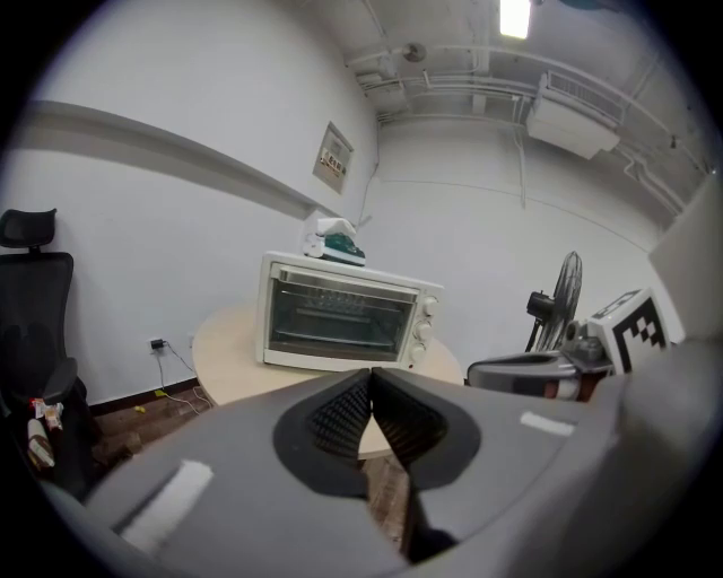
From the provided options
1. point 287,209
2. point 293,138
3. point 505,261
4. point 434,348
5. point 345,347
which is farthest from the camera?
point 505,261

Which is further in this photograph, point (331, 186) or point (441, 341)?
point (441, 341)

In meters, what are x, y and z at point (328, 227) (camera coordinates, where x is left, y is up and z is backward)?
(0.093, 0.150, -0.420)

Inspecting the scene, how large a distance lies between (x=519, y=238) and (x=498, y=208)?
1.198 ft

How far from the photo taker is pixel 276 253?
0.311 metres

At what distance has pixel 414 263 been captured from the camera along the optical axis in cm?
172.5

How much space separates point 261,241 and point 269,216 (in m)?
0.191

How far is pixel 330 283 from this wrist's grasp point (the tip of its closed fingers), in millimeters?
222

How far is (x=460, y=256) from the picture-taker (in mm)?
1539

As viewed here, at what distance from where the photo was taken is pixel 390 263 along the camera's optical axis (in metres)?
1.824

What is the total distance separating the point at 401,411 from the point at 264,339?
35.7 centimetres

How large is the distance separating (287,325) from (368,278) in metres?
0.226

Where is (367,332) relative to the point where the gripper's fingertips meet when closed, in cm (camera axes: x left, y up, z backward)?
(-0.1, -7.0, -32.7)

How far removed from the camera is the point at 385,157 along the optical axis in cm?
181.0

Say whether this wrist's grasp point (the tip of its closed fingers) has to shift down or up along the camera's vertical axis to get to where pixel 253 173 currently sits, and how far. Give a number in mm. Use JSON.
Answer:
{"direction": "up", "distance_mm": 738}

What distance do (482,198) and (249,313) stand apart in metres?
2.119

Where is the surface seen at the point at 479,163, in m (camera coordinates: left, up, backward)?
(-1.243, 1.327, -1.391)

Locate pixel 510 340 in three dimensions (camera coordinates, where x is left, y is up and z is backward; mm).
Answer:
(-1443, -545, -1342)

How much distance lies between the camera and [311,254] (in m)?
0.397

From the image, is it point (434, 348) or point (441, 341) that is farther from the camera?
point (441, 341)

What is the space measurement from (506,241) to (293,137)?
2.016 meters

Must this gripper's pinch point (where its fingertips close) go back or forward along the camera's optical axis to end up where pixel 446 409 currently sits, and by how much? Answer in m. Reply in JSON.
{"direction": "back", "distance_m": 0.057}

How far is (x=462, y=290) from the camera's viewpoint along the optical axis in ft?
5.043

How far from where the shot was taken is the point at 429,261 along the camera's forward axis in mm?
1660

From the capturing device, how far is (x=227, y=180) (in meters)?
0.751

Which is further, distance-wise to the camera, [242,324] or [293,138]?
[293,138]

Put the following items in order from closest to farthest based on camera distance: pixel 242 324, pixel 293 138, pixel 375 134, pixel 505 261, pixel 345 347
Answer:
pixel 345 347, pixel 242 324, pixel 293 138, pixel 505 261, pixel 375 134
